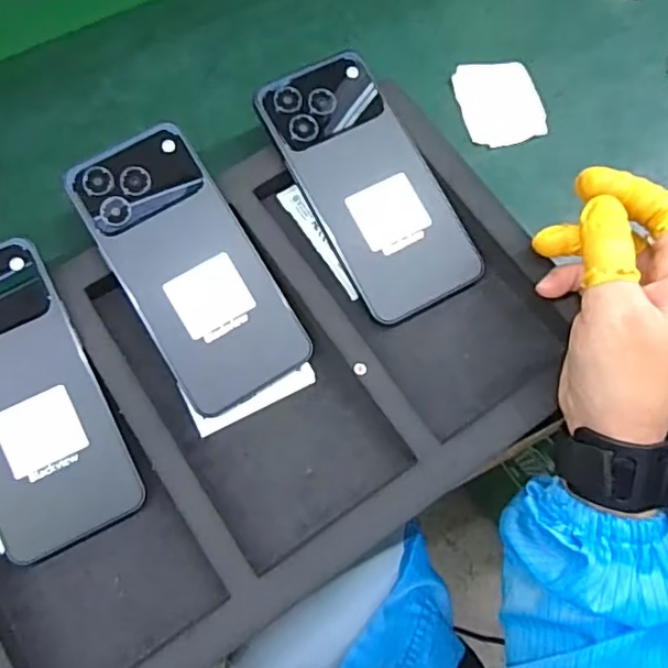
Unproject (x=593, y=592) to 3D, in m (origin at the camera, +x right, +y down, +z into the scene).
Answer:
(0.121, 0.124, 0.323)

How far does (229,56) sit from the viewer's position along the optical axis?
42.8 cm

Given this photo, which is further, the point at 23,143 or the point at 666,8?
the point at 666,8

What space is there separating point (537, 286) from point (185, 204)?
20.0 cm

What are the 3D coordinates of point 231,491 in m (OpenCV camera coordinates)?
(-0.057, 0.085, 0.334)

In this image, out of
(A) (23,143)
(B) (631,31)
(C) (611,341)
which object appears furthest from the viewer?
(B) (631,31)

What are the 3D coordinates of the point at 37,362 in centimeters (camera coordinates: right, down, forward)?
(-16.0, 1.6, 31.6)

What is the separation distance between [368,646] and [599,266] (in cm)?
33.0

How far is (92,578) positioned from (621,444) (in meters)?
0.267

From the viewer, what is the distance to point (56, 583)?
0.304 meters

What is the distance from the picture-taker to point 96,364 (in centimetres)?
32.3

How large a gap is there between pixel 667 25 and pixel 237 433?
42.0 centimetres

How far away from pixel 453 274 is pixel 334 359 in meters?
0.088

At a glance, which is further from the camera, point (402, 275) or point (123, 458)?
point (402, 275)

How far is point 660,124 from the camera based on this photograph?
46.0 cm

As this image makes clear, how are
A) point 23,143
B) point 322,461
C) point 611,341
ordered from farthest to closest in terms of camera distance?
1. point 23,143
2. point 322,461
3. point 611,341

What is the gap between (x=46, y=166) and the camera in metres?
0.381

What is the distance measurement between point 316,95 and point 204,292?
140mm

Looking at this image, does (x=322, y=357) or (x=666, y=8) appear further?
(x=666, y=8)

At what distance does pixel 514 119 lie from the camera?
437mm

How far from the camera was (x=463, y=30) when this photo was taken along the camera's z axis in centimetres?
46.0

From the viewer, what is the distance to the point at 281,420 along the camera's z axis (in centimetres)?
35.0

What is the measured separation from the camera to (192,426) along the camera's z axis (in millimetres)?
337
